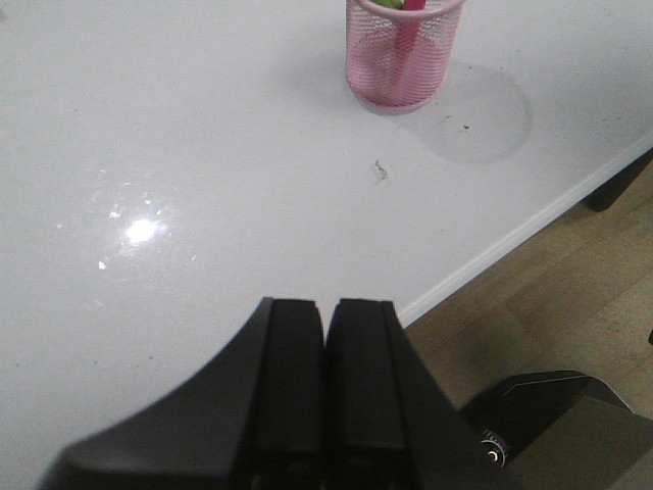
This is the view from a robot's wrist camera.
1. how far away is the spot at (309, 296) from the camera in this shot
The camera is 338 millimeters from the spot at (309, 296).
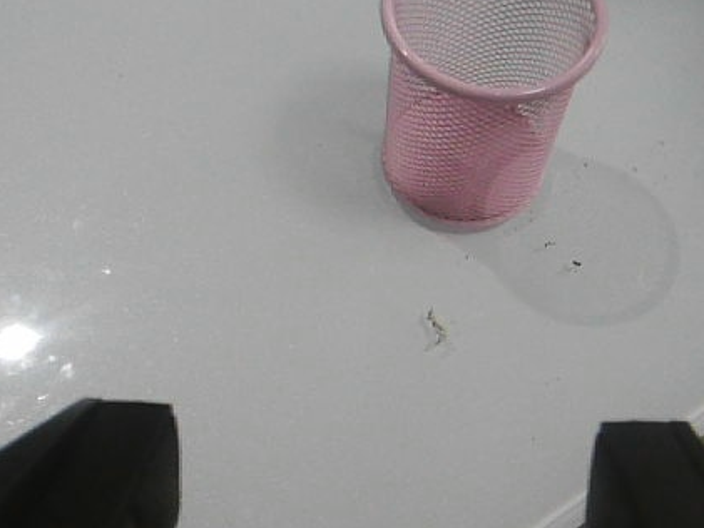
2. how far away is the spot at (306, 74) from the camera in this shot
The camera is 434 millimeters from the spot at (306, 74).
